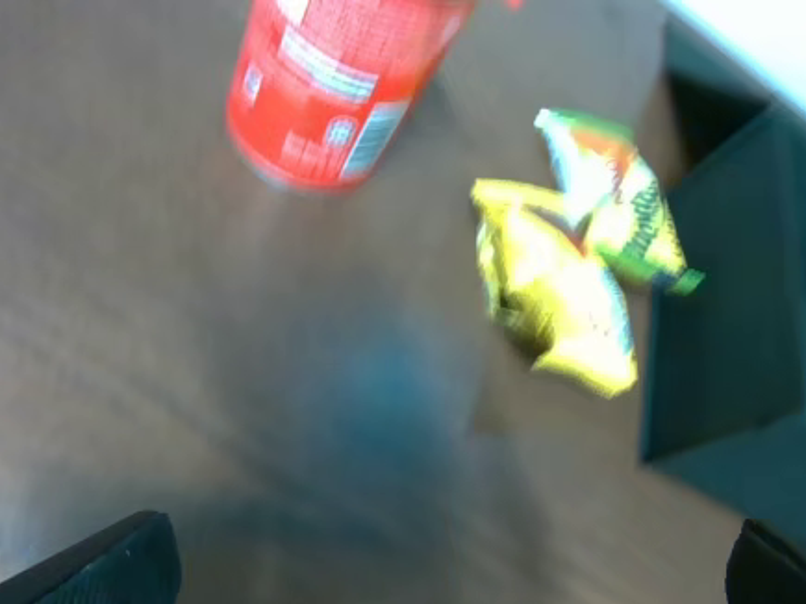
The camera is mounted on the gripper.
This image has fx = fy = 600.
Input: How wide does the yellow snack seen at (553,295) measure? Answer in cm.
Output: 4.9
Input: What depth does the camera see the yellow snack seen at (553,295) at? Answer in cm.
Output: 24.5
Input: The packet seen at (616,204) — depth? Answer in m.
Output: 0.291
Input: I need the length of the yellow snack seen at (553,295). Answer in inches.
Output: 4.5
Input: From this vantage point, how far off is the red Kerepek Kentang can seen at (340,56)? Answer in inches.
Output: 7.5
